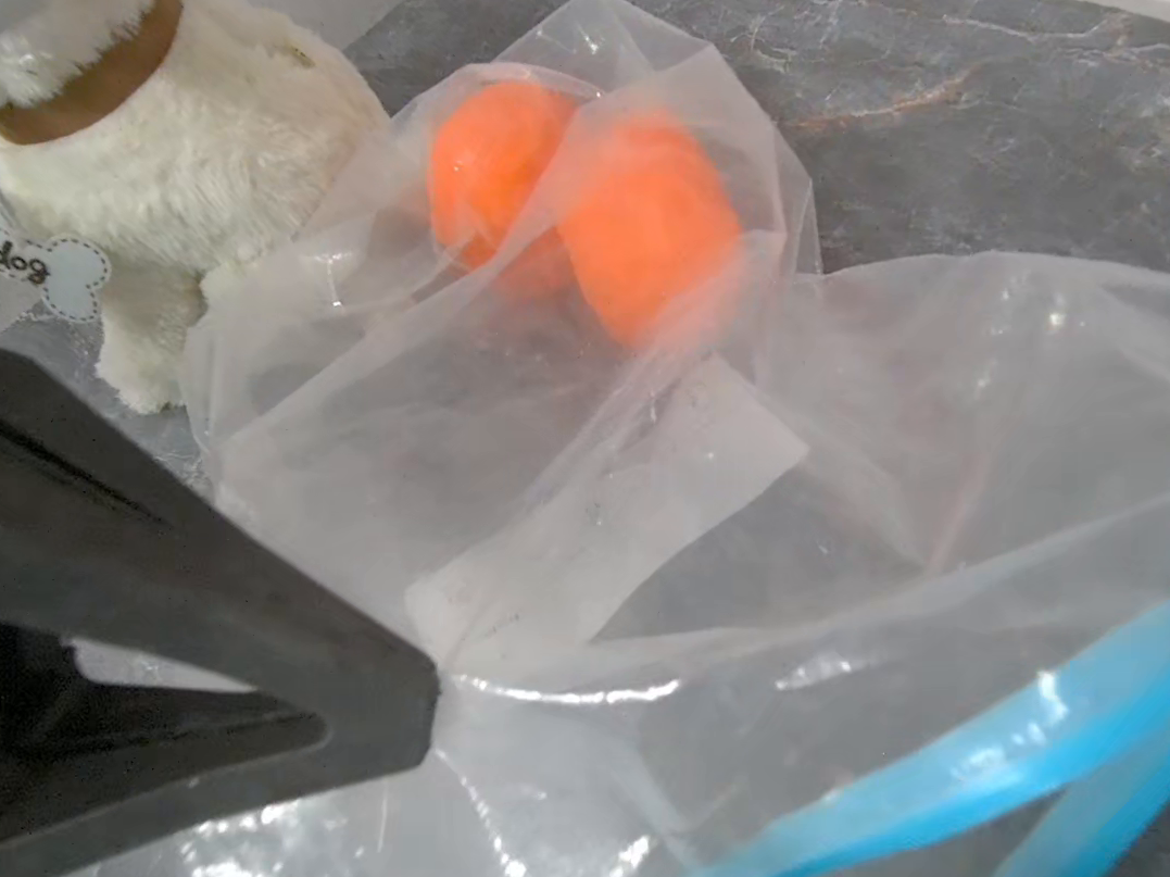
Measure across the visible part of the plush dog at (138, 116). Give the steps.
True size ≈ 11.3 cm
Edges: (20, 225), (257, 9)
Apparent size = √((257 − 20)² + (225 − 9)²) = 321 px
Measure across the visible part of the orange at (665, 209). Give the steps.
True size ≈ 6.3 cm
Edges: (573, 271), (719, 174)
Apparent size = √((719 − 573)² + (271 − 174)²) = 175 px
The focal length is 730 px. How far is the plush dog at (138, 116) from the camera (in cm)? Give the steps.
Distance from the camera = focal length × true size ÷ apparent size = 730 × 11.3 ÷ 321 = 25.7 cm
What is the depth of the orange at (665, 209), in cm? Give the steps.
Distance from the camera = focal length × true size ÷ apparent size = 730 × 6.3 ÷ 175 = 26.3 cm
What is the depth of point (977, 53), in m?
0.307
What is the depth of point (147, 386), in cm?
32.3
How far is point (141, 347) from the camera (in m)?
0.310
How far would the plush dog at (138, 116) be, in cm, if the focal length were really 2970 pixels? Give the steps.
Distance from the camera = focal length × true size ÷ apparent size = 2970 × 11.3 ÷ 321 = 104.6 cm
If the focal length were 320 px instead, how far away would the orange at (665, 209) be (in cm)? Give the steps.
Distance from the camera = focal length × true size ÷ apparent size = 320 × 6.3 ÷ 175 = 11.5 cm
